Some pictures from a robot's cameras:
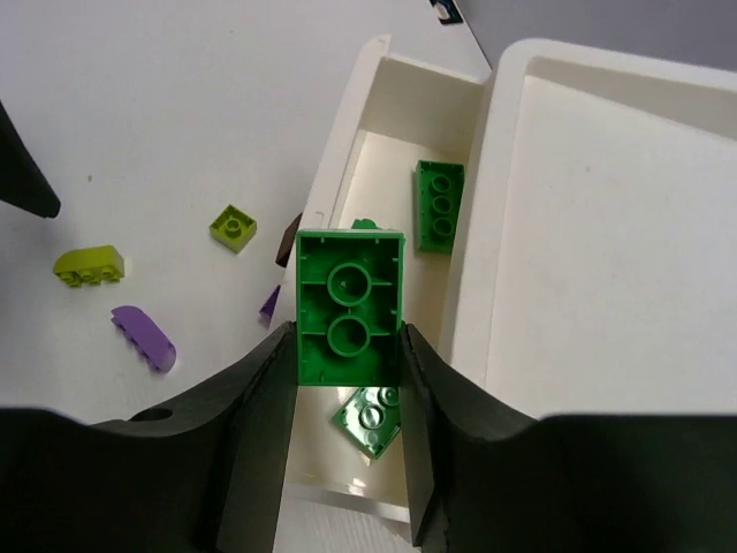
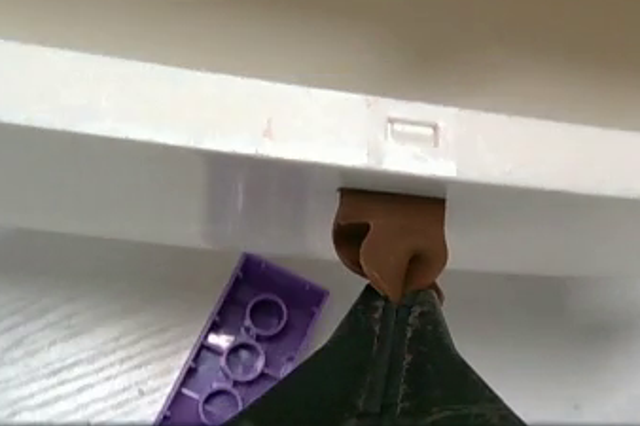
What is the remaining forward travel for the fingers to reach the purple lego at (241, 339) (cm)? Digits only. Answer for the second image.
3.8
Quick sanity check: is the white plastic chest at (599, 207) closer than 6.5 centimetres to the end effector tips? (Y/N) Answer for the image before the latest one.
N
